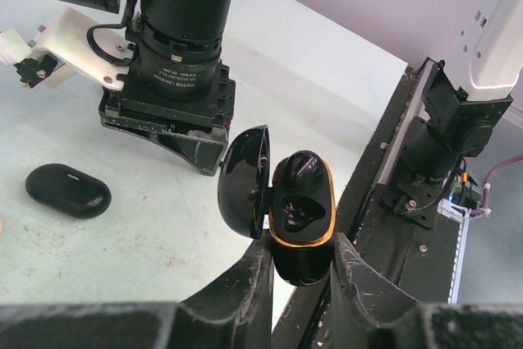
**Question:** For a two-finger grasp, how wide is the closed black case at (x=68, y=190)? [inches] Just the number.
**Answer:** 1.5

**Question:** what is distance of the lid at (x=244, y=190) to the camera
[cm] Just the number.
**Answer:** 11.0

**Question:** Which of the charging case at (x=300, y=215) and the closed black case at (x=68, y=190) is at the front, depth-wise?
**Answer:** charging case

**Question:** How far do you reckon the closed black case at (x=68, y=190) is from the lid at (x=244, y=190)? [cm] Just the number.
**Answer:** 25.8

